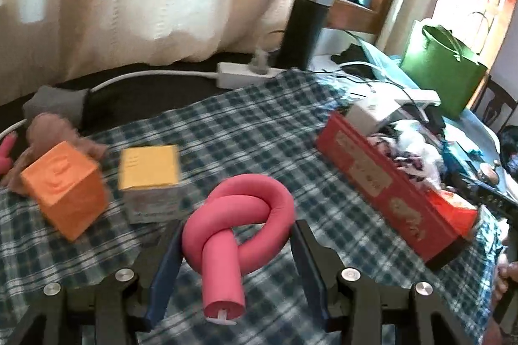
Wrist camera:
Q: Check whether the width of the pink foam knot at pixel (246,199) is under 0.77 inches. Write 1 for yes and 0 for no.
A: 0
Q: Which is nearer to us in this shot, the orange box at pixel (63,180) or the pink foam knot at pixel (246,199)?
A: the pink foam knot
